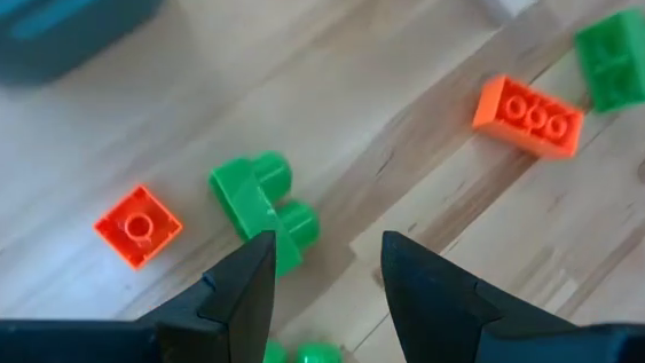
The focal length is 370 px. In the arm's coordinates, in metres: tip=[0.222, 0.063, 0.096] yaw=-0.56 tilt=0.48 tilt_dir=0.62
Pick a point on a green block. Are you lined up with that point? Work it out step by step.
Green block: pixel (614, 45)
Spot straight below the gripper: (289, 237)
Gap right in the picture ≈ 0.226 m
Gap up in the picture ≈ 0.127 m
Picture right, in the arm's axes = (cos(yaw), sin(yaw)) = (cos(-0.56), sin(-0.56)) = (0.847, -0.531)
Picture up, in the arm's axes = (-sin(yaw), cos(yaw)) = (0.531, 0.847)
Move = gap right × picture right + gap up × picture up = 0.226 × (0.847, -0.531) + 0.127 × (0.531, 0.847) = (0.259, -0.012) m
New position = tip + move = (0.222, 0.063) + (0.259, -0.012) = (0.481, 0.051) m
Length of the move = √(0.259² + (-0.012)²) = 0.259 m
Lined up (within 0.02 m)? 0.259 ≥ 0.02, so no
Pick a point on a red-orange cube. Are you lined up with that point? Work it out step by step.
Red-orange cube: pixel (139, 227)
Spot straight below the gripper: (289, 237)
Gap right in the picture ≈ -0.076 m
Gap up in the picture ≈ 0.006 m
Picture right, in the arm's axes = (cos(yaw), sin(yaw)) = (cos(-0.56), sin(-0.56)) = (0.847, -0.531)
Picture up, in the arm's axes = (-sin(yaw), cos(yaw)) = (0.531, 0.847)
Move = gap right × picture right + gap up × picture up = -0.076 × (0.847, -0.531) + 0.006 × (0.531, 0.847) = (-0.061, 0.045) m
New position = tip + move = (0.222, 0.063) + (-0.061, 0.045) = (0.161, 0.108) m
Length of the move = √((-0.061)² + 0.045²) = 0.076 m
Lined up (within 0.02 m)? 0.076 ≥ 0.02, so no
